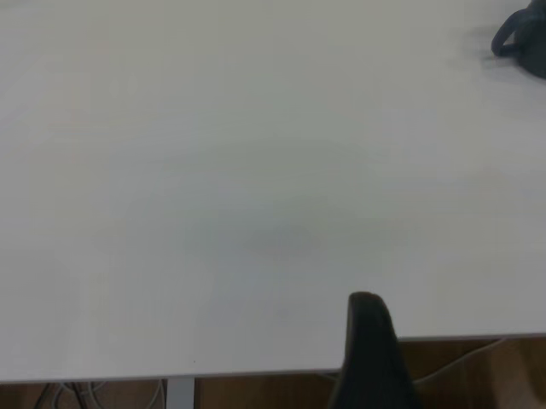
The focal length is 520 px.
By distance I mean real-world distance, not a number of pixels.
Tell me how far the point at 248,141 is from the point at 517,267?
0.953 ft

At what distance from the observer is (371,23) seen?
2.035 ft

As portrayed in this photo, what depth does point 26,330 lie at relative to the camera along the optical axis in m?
0.471

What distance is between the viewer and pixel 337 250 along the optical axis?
499 millimetres

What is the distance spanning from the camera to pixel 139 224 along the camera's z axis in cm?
51.4

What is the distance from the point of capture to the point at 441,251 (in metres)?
0.497

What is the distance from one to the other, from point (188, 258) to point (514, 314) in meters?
0.302

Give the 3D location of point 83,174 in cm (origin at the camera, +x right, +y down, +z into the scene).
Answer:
(-20.0, -3.8, 53.8)

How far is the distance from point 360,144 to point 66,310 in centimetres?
32.9

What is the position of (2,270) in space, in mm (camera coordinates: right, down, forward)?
(-259, 56, 495)

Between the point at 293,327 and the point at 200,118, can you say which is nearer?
the point at 293,327

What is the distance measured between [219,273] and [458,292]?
0.220 metres

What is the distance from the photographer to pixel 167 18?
62.7 centimetres

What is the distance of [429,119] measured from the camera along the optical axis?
56.1 cm

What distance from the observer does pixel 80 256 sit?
50.0cm

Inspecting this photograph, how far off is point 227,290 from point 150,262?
0.259ft

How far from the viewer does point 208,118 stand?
56.6cm

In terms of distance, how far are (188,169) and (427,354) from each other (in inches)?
33.24

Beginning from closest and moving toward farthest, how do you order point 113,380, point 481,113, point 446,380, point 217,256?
point 113,380, point 217,256, point 481,113, point 446,380

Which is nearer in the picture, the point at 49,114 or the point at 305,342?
the point at 305,342

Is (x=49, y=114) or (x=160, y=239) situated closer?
(x=160, y=239)

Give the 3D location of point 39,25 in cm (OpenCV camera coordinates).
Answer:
(-28.3, -22.1, 62.5)

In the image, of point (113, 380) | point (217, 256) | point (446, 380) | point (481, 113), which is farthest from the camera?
point (446, 380)
